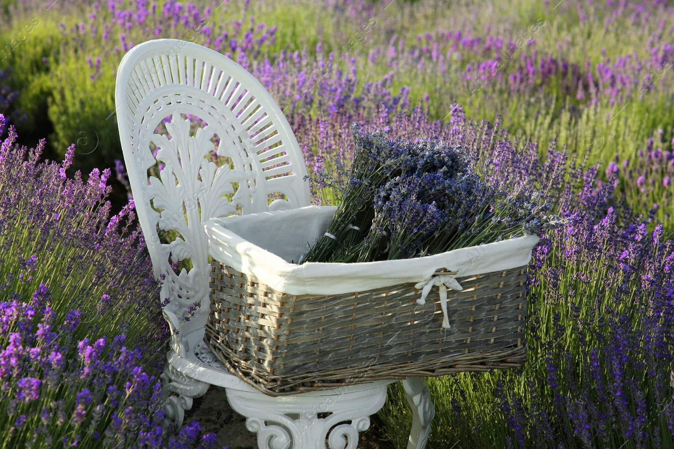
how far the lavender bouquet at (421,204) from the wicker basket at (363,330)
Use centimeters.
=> roughly 21.8 centimeters
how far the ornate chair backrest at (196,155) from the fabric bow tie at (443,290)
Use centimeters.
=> roughly 48.9 centimeters
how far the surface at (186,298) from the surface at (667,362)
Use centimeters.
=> roughly 71.9 centimeters
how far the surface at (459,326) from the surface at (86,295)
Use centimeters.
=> roughly 52.2 centimeters
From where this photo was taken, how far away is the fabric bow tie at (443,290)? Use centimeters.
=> Close to 117.4 centimeters.
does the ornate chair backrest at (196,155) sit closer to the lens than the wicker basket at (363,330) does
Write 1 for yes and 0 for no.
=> 0
